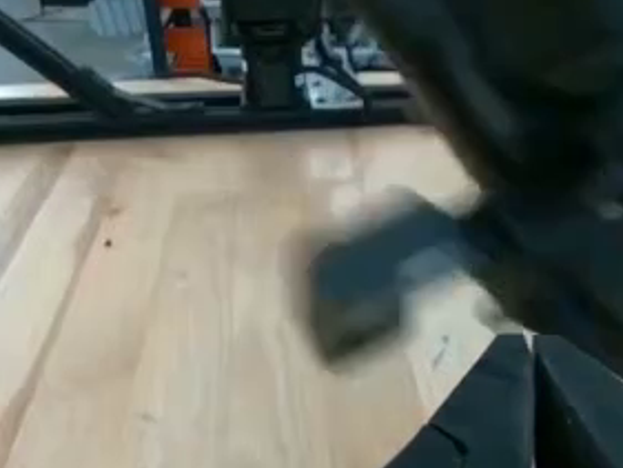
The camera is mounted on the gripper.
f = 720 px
what is distance of point (442, 327) to the camera
approximately 0.405 meters

Quick one: depth of point (38, 52)?
approximately 0.650 meters

What's the distance to point (395, 291) from the camera position?
approximately 0.170 meters

Distance from point (134, 34) to point (442, 327)?
approximately 2.281 meters

